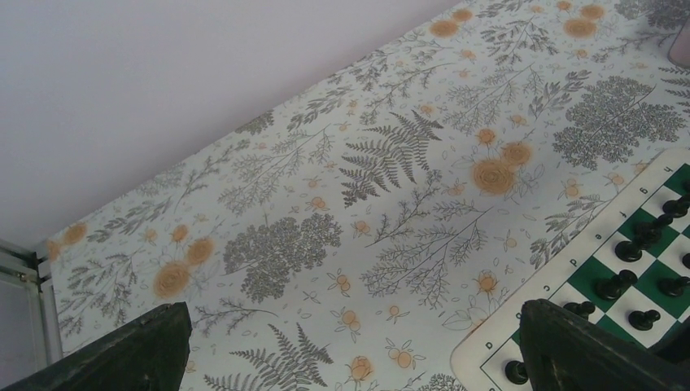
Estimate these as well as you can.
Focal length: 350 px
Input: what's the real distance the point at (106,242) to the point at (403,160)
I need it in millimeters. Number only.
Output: 363
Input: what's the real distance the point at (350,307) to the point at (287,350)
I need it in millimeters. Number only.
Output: 69
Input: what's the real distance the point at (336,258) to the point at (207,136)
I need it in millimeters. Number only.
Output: 255
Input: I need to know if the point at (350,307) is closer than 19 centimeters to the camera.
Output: no
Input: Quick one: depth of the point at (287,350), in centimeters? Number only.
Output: 32.1
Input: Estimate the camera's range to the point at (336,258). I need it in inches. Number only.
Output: 14.2
